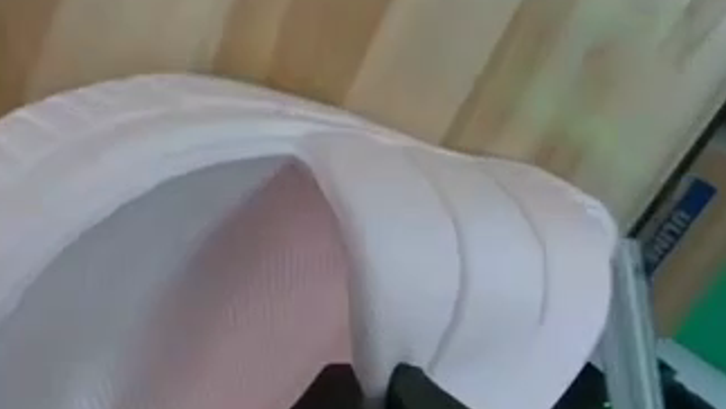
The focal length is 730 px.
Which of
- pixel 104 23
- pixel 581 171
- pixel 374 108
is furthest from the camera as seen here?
pixel 581 171

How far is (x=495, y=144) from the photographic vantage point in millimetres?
217

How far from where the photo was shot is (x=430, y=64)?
0.17 metres

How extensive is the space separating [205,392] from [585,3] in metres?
0.15

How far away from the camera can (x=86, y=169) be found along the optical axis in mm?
92

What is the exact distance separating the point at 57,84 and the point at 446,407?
75 mm

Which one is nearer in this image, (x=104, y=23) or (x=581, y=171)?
(x=104, y=23)

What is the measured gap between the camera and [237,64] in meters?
0.13

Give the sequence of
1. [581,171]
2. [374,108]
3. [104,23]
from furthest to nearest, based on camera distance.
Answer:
[581,171] > [374,108] > [104,23]

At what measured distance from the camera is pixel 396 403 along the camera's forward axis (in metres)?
0.09

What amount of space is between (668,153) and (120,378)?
27.2cm

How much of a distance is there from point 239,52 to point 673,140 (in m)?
0.24

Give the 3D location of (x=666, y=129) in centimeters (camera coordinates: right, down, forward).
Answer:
(12.1, -2.9, 30.7)

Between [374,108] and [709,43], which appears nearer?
[374,108]

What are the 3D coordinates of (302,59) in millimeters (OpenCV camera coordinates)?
(-12, -28, 145)

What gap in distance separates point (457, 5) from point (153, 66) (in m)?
0.08

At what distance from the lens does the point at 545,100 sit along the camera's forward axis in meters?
0.22

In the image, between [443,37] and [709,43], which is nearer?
[443,37]

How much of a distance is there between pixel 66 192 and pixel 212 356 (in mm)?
51

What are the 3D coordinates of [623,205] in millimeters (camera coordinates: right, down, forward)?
(113, 1, 330)

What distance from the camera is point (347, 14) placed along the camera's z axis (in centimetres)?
14.6

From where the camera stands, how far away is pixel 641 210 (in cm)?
35.1

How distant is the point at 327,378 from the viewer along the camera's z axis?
9.8 centimetres
